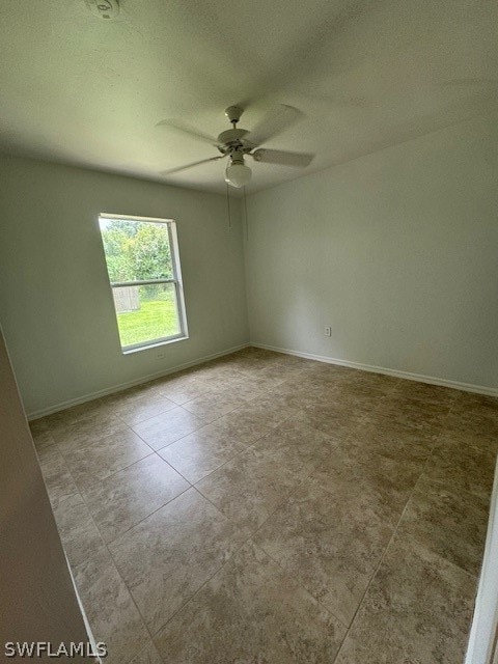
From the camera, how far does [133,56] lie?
1341mm

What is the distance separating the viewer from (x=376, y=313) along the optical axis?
3047 mm

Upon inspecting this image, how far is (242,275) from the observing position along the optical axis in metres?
4.37

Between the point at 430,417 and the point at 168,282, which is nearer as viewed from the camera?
the point at 430,417

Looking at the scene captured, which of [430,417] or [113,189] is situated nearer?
[430,417]

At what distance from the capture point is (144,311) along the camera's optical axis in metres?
3.39

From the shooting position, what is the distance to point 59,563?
2.57 ft

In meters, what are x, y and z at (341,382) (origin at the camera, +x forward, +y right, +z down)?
(2.96, 1.09, 0.59)

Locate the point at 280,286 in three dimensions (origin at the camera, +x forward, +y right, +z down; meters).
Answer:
(3.92, 0.49, -0.70)

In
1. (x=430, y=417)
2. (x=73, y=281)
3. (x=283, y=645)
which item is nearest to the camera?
(x=283, y=645)

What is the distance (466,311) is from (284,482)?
7.75 ft

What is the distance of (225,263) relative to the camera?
409 cm

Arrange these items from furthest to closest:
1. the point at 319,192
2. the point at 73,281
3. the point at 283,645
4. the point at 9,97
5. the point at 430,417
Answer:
the point at 319,192 → the point at 73,281 → the point at 430,417 → the point at 9,97 → the point at 283,645

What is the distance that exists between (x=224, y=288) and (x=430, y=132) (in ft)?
9.77

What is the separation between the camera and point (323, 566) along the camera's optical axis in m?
1.15

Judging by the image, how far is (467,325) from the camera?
247 cm

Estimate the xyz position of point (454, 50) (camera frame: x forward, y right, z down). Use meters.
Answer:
(1.42, 1.16, -1.58)

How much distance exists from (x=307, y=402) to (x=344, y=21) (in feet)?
8.53

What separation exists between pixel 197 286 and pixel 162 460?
8.18 feet

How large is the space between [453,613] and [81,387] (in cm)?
333

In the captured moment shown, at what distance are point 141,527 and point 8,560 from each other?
34.5 inches

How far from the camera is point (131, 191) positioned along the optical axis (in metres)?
3.01

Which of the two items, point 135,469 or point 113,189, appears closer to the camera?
point 135,469
